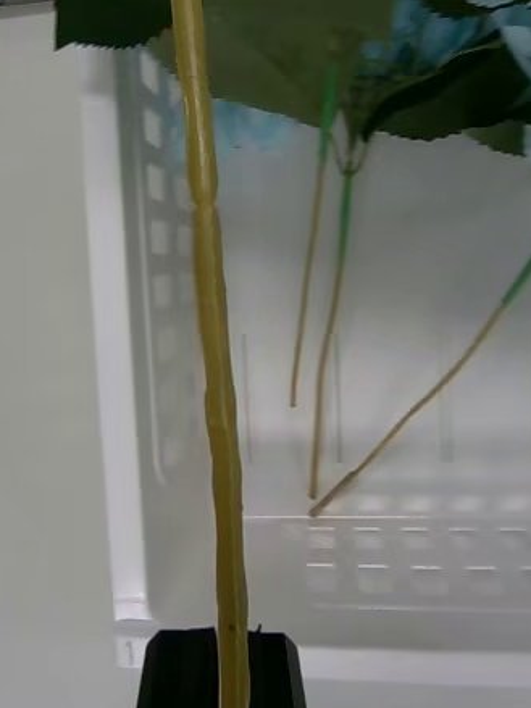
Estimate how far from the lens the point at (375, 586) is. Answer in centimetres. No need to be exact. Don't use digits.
thirty centimetres
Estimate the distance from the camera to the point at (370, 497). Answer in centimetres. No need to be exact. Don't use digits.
thirty-six centimetres
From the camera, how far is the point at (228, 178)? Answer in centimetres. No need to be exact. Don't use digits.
thirty-five centimetres
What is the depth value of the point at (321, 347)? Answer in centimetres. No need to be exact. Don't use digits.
thirty-six centimetres
